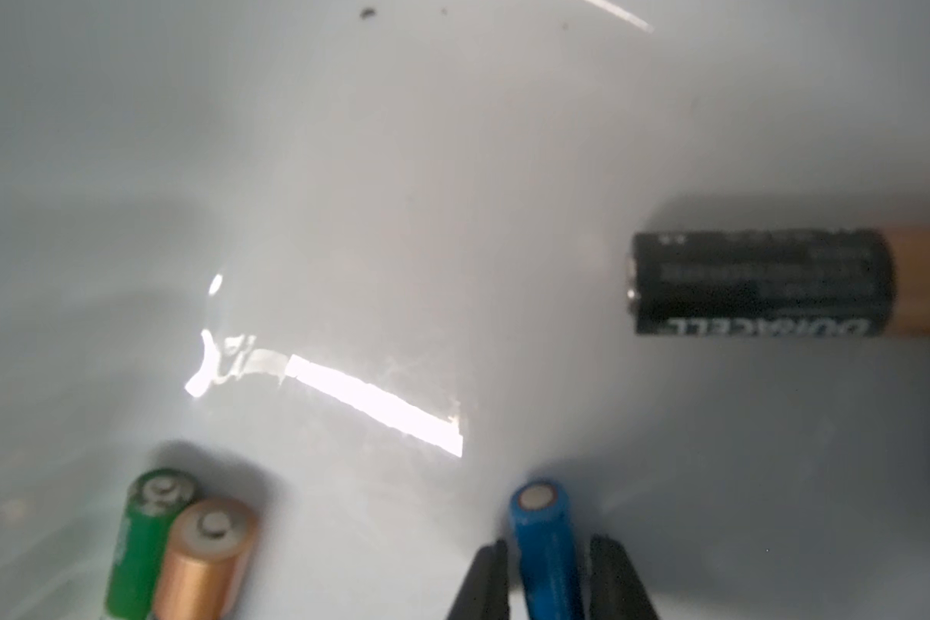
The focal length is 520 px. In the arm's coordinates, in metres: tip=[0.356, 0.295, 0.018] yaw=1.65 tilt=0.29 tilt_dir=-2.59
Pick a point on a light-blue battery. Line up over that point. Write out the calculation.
Light-blue battery: at (541, 504)
Where the gripper would land: (532, 558)
Error right in the image ≈ 0.002 m
Error up in the image ≈ 0.011 m
Image right, in the arm's axes = (cos(yaw), sin(yaw)) = (cos(1.65), sin(1.65)) = (-0.079, 0.997)
Image up, in the arm's axes = (-sin(yaw), cos(yaw)) = (-0.997, -0.079)
Move = error right × image right + error up × image up = 0.002 × (-0.079, 0.997) + 0.011 × (-0.997, -0.079) = (-0.011, 0.001) m
Goal = tip + move = (0.356, 0.295) + (-0.011, 0.001) = (0.345, 0.296) m
Length of the move = √((-0.011)² + 0.001²) = 0.011 m
Lined up already (within 0.02 m)? 0.011 < 0.02, so yes
